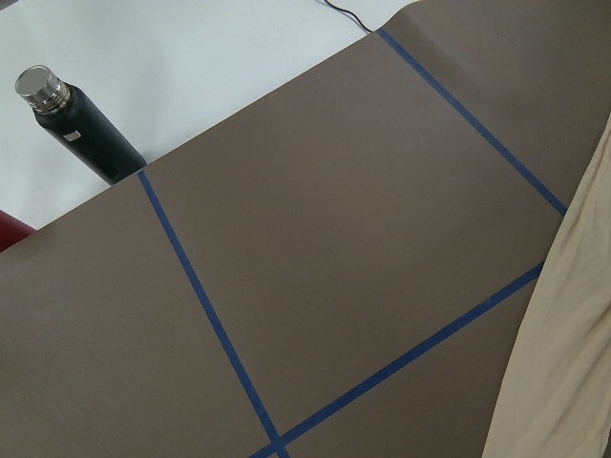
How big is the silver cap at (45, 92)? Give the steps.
True size ≈ 6.2 cm
Edges: (24, 71), (60, 107)
Apparent size = √((60 - 24)² + (107 - 71)²) = 51 px
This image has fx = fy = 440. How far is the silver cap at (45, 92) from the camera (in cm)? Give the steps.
Distance from the camera = focal length · true size / apparent size = 440 · 6.2 / 51 = 53.5 cm
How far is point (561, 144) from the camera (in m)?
0.533
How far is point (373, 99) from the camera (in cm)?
60.4
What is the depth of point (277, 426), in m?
0.461
